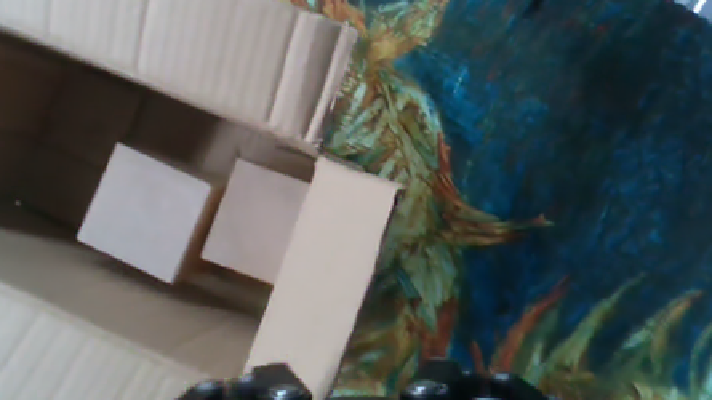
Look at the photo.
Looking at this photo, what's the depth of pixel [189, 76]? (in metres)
0.312m.
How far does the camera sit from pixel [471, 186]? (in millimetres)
438mm.
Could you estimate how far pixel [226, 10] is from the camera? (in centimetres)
29.7cm.
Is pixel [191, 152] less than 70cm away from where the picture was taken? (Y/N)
Y.
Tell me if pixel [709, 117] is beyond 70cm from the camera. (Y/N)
N.
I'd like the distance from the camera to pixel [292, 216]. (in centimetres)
38.6cm.
